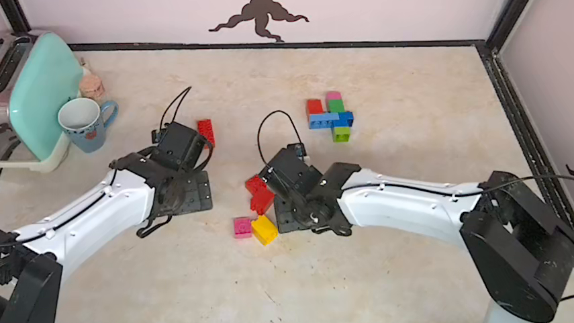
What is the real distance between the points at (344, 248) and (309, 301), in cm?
12.1
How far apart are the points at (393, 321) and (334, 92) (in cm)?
50.3
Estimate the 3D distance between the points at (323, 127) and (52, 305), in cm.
72.0
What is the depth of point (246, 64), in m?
1.215
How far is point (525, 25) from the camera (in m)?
1.168
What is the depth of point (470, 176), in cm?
99.6
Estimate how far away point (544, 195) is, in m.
0.983
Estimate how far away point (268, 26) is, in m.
1.242
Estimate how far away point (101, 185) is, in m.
0.584
